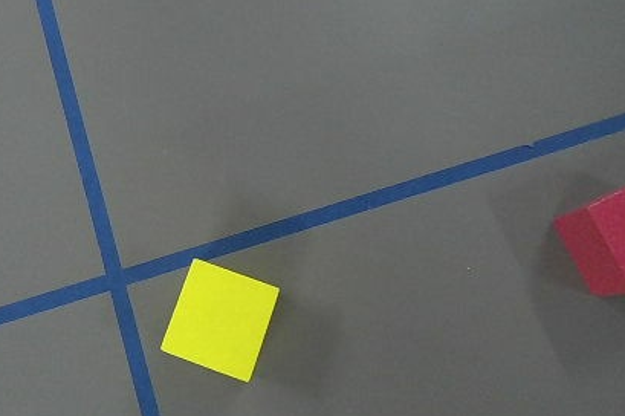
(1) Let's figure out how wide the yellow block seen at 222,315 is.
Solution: 49 mm
